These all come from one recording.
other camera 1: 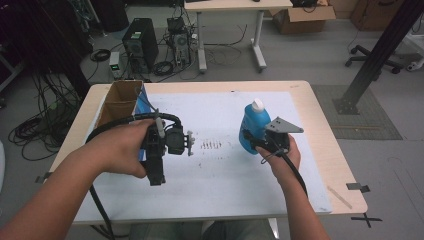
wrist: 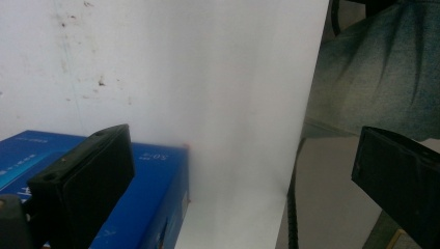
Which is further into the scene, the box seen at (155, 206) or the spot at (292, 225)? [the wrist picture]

The spot at (292, 225) is further away.

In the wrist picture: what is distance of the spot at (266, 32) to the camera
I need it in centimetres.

It's 23.9 centimeters away.

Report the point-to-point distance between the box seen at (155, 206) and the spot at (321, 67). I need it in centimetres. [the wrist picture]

I get 32.6 centimeters.

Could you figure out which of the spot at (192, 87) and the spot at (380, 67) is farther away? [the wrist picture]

The spot at (380, 67) is more distant.

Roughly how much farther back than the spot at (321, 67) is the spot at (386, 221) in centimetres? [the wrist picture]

The spot at (386, 221) is 75.5 centimeters farther back.

